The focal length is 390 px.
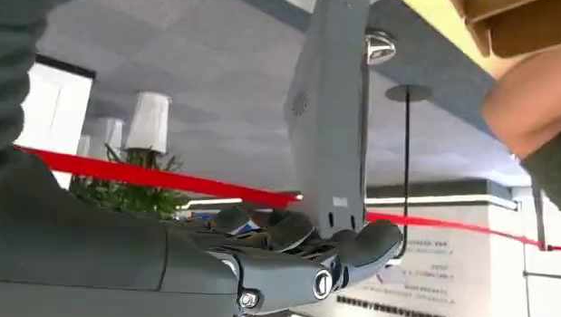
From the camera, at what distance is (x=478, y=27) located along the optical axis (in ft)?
0.776

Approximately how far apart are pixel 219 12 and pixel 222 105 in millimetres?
1278

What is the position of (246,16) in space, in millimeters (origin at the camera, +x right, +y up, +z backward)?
(-158, 668, -1818)

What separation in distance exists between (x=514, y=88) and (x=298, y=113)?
3.014ft

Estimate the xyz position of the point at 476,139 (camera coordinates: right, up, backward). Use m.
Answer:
(1.636, 0.164, -3.252)

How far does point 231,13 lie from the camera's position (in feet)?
5.907

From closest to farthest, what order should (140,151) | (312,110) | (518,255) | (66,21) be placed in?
(312,110), (66,21), (140,151), (518,255)

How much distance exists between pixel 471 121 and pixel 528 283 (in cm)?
322.4

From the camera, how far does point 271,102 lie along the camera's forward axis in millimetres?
2883

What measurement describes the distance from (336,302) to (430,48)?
4.793m

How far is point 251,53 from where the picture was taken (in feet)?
7.125

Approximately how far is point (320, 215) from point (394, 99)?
1.554m

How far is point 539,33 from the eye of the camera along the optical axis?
0.220 meters

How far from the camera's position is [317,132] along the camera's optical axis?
1.293m

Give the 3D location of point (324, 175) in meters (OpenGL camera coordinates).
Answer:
(0.144, -0.053, -1.280)

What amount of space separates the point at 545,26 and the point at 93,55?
260.8 cm

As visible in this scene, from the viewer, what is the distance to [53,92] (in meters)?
2.618

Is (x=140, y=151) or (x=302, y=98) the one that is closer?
(x=302, y=98)

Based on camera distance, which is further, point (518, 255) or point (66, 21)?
point (518, 255)

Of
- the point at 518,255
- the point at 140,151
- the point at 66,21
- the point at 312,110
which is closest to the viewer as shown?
the point at 312,110

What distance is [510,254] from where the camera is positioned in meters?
4.776

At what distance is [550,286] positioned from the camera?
15.533ft
